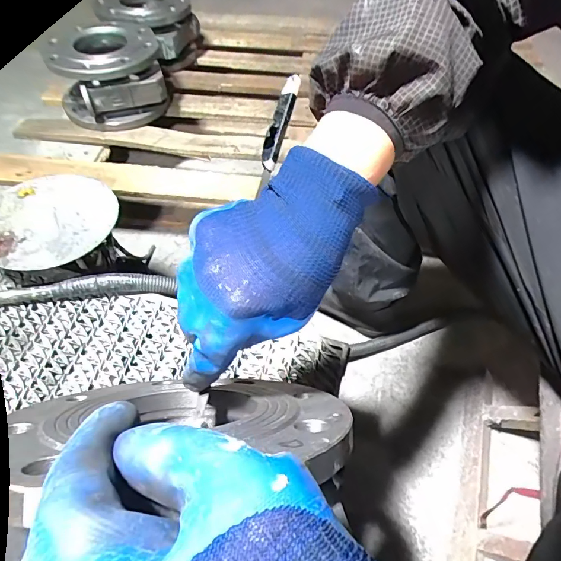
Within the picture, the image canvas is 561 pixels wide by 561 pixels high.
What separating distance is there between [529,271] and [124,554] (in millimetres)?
347

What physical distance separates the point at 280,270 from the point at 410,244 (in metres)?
0.361

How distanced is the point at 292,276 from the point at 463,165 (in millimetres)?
201

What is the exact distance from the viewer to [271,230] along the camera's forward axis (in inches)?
8.92

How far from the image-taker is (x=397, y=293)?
1.890ft

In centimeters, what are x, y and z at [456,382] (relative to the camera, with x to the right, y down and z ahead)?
(29.6, 17.2, 65.6)

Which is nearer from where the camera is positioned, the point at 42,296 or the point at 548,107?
the point at 548,107

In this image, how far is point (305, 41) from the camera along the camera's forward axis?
43.25 inches

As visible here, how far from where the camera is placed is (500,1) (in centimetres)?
22.4

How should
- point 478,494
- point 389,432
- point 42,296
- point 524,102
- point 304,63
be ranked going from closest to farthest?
point 524,102 → point 42,296 → point 478,494 → point 389,432 → point 304,63

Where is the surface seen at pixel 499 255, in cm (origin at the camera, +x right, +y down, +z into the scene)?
(19.3, -2.2, 34.3)

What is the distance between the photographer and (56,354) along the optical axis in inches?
17.17

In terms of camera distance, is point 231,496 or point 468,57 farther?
point 468,57

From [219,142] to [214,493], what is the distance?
763mm

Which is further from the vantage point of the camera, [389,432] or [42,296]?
[389,432]

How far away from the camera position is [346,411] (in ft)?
0.796

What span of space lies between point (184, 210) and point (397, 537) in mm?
672

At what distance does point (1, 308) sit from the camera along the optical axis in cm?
46.1

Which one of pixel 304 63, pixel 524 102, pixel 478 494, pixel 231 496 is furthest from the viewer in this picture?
pixel 304 63

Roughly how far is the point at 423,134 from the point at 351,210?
0.065 metres

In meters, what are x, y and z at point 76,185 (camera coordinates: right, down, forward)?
(-0.275, -0.129, 0.527)

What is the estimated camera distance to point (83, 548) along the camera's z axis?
0.101 m

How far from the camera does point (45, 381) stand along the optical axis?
1.366 feet
